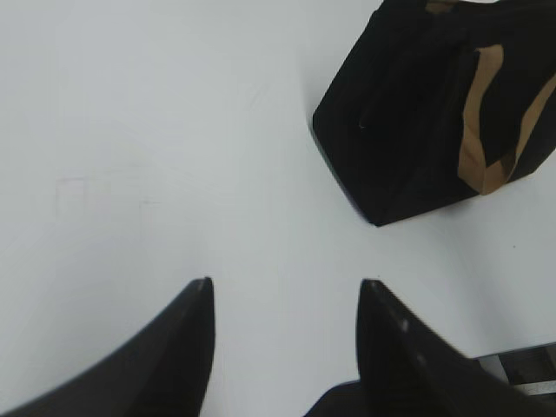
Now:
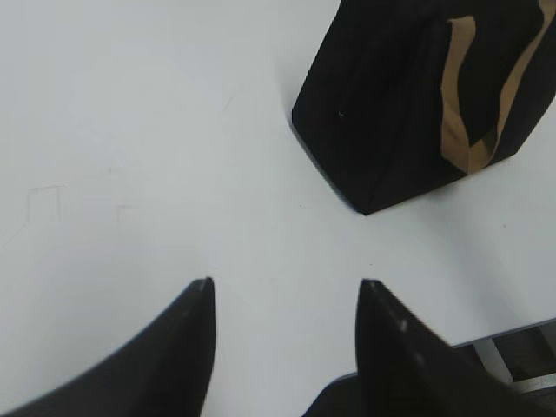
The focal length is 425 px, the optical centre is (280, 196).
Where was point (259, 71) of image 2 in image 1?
[283, 71]
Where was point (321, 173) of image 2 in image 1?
[338, 181]
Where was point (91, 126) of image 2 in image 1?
[118, 119]
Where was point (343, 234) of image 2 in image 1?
[354, 244]
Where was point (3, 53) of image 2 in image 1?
[36, 39]
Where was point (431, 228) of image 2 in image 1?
[441, 244]
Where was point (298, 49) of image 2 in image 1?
[324, 50]
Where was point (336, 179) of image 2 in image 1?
[352, 188]
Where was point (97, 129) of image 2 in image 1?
[124, 122]
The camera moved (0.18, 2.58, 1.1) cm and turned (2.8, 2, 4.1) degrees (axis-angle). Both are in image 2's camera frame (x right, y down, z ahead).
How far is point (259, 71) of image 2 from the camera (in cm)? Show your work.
Same point in image 1: (283, 71)
Lens distortion: small
With the camera's turn undone = (283, 71) rotated by (-2.8, -2, -4.1) degrees = (260, 94)
Disparity in y = 94 - 71 = 23 px
Pixels from centre = 94 - 196 = -102 px
Depth = (focal length * move down - pixels from centre * move ahead) / disparity = (425 * 2.58 - (-102) * 1.1) / 23 = (1096.5 - (-112.2)) / 23 = 1208.7 / 23 = 52.6 cm
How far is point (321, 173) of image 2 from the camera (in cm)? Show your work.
Same point in image 1: (338, 181)
Lens distortion: small
With the camera's turn undone = (338, 181) rotated by (-2.8, -2, -4.1) degrees = (322, 198)
Disparity in y = 198 - 173 = 25 px
Pixels from centre = 198 - 196 = 2 px
Depth = (focal length * move down - pixels from centre * move ahead) / disparity = (425 * 2.58 - 2 * 1.1) / 25 = (1096.5 - 2.2) / 25 = 1094.3 / 25 = 43.8 cm
